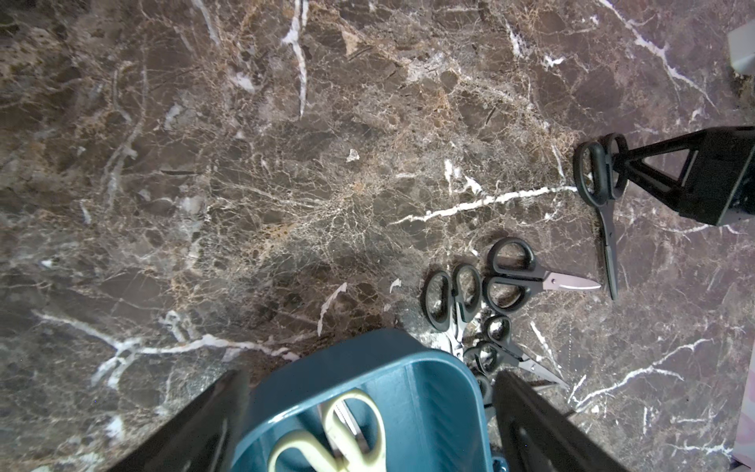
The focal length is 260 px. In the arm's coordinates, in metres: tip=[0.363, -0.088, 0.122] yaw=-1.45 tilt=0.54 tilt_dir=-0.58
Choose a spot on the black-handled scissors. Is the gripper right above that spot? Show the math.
Black-handled scissors: pixel (601, 199)
Spot straight below the gripper: (316, 298)
Offset right in the picture ≈ 0.297 m
Offset up in the picture ≈ 0.073 m
Picture right, in the arm's axes = (cos(yaw), sin(yaw)) = (cos(-1.45), sin(-1.45)) = (0.121, -0.993)
Picture up, in the arm's axes = (-sin(yaw), cos(yaw)) = (0.993, 0.121)
Move = offset right × picture right + offset up × picture up = 0.297 × (0.121, -0.993) + 0.073 × (0.993, 0.121) = (0.108, -0.286) m
Goal = tip + move = (0.363, -0.088) + (0.108, -0.286) = (0.471, -0.374) m
Distance to move = √(0.108² + (-0.286)²) = 0.306 m
Lined up (within 0.02 m)? 0.306 ≥ 0.02, so no
